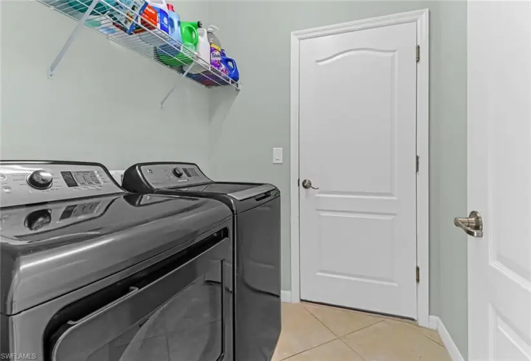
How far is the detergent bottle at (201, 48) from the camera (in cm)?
189.7
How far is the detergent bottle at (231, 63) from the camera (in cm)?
233.4
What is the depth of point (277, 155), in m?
2.443
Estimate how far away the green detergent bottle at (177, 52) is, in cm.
176.4
